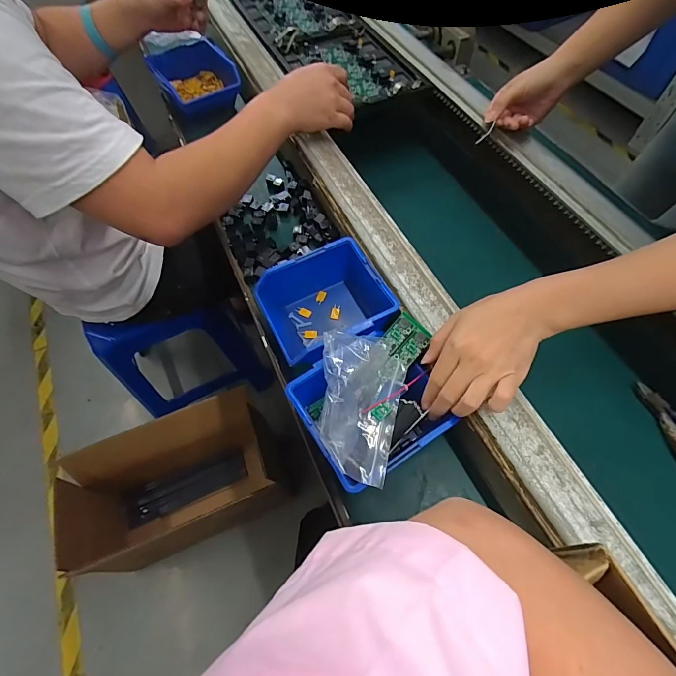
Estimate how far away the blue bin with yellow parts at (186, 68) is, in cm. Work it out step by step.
Edges: (163, 92), (234, 64)
True size: about 13.2 cm
Size in the image = sqrt((234 - 163)^2 + (92 - 64)^2) = 76 px
Focal length: about 380 px
Distance from the camera = focal length * true size / size in the image = 380 * 13.2 / 76 = 66.0 cm
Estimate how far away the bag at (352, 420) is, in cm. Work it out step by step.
Edges: (379, 337), (355, 481)
True size: about 13.6 cm
Size in the image = sqrt((379 - 355)^2 + (481 - 337)^2) = 146 px
Distance from the camera = focal length * true size / size in the image = 380 * 13.6 / 146 = 35.4 cm
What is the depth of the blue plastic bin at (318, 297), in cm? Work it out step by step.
Edges: (268, 327), (381, 278)
True size: about 14.8 cm
Size in the image = sqrt((381 - 268)^2 + (327 - 278)^2) = 123 px
Distance from the camera = focal length * true size / size in the image = 380 * 14.8 / 123 = 45.7 cm
